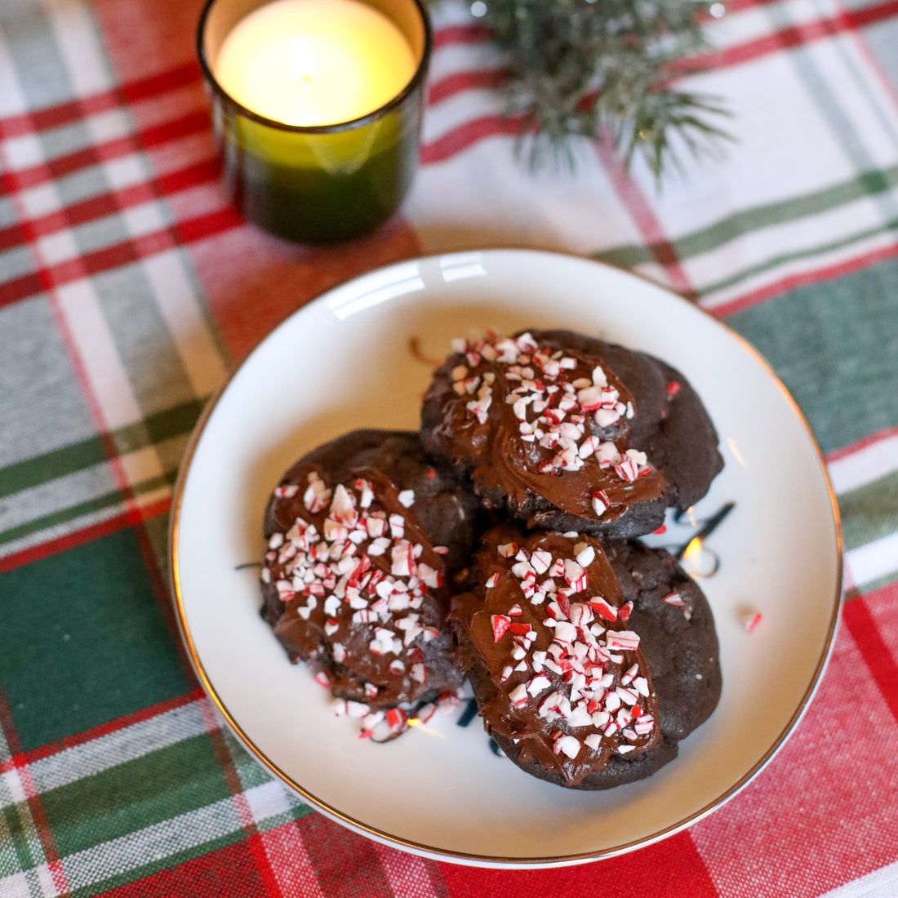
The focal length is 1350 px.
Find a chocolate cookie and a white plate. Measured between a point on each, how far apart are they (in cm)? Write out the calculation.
Chocolate cookie: pixel (572, 430), depth ≈ 34.4 cm
White plate: pixel (386, 388), depth ≈ 39.2 cm
Gap in the image plane ≈ 5.1 cm
Depth gap = 39.2 - 34.4 = 4.8 cm
Straight-line distance = √(gap in the image plane² + depth gap²) = √(5.1² + 4.8²) = 7.0 cm
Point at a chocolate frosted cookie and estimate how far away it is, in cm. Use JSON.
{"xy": [366, 567], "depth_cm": 34.6}
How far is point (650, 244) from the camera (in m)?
0.434
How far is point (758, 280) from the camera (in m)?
0.429
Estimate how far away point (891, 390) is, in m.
0.420
